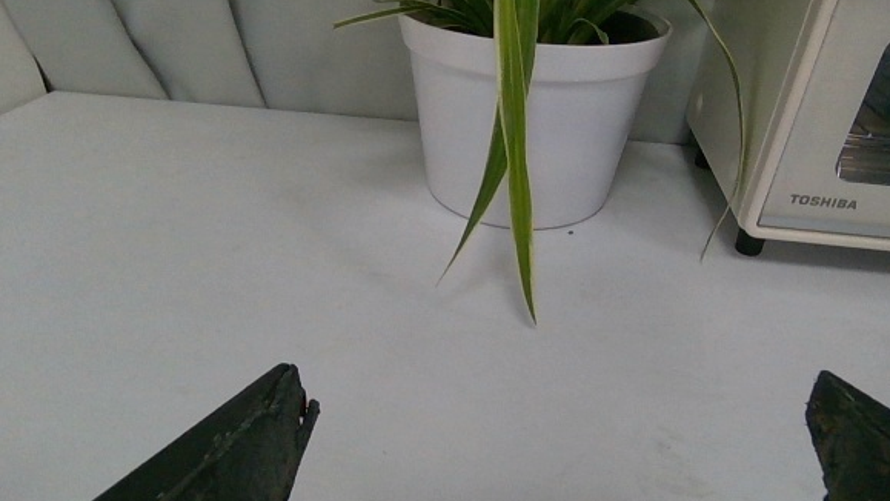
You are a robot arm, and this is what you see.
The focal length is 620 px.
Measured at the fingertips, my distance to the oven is 31.0 cm.
